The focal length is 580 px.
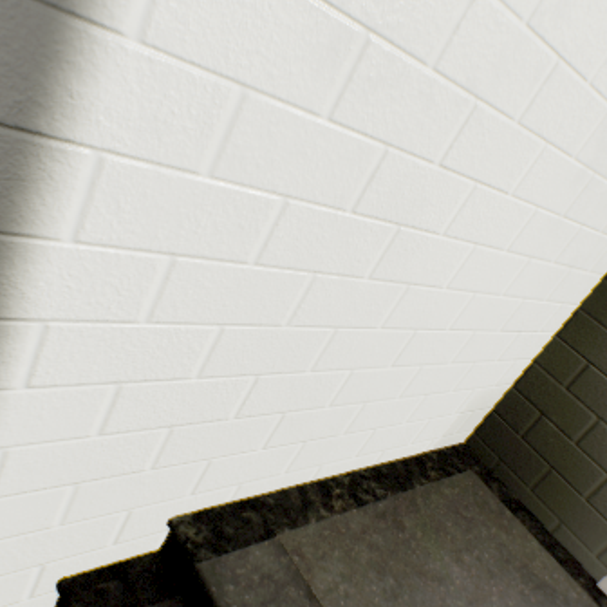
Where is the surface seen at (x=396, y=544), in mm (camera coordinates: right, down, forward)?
(355, 923, 2121)

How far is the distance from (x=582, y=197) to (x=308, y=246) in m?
1.17

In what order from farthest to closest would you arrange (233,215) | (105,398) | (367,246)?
(367,246), (105,398), (233,215)

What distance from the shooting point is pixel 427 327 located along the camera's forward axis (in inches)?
76.5

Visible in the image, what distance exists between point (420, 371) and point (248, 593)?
981 mm

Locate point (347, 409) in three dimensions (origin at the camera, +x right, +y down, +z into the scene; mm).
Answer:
(155, 376, 1988)

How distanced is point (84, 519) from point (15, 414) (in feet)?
1.64

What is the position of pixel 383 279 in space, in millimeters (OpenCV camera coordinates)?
(223, -60, 1602)

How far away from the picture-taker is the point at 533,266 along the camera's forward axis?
212 centimetres

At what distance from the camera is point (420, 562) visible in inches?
82.6

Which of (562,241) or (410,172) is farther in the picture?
(562,241)

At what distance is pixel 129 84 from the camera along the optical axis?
0.88 metres

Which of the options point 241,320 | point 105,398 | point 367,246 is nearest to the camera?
point 105,398

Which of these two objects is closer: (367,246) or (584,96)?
(367,246)

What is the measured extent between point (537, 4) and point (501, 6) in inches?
4.6

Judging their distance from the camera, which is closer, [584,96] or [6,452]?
[6,452]

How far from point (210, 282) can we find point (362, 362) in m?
0.75

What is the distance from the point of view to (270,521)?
6.32ft

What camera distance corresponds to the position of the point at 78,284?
1.04 meters

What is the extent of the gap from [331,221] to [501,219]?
2.28 feet

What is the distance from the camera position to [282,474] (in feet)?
6.63

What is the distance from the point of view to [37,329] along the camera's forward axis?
3.44ft

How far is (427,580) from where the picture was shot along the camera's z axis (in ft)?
6.68
